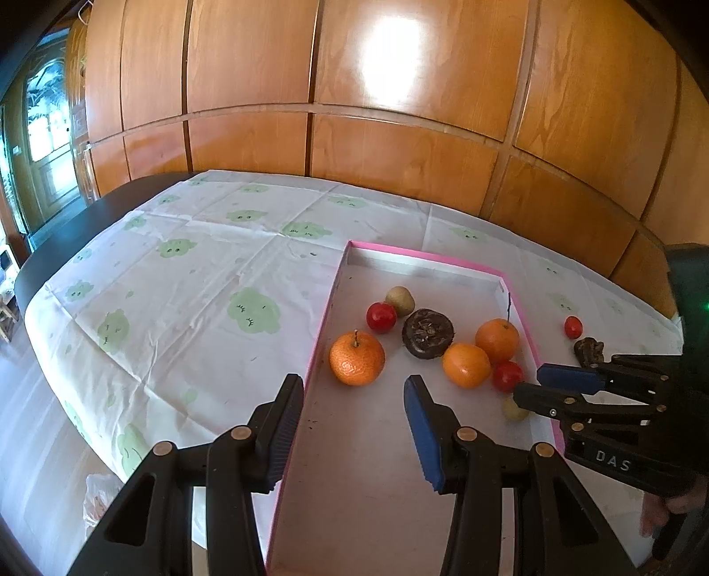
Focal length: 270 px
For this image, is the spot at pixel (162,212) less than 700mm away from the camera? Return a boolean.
true
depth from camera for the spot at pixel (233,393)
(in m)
Depth: 0.182m.
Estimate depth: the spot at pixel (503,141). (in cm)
I'd estimate 36.8cm.
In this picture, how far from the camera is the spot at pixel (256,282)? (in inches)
The spot at pixel (256,282) sits about 10.7in away.
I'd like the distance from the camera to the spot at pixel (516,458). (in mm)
65mm or so.
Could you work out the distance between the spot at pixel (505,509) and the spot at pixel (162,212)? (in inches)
Straight line: 24.1in.
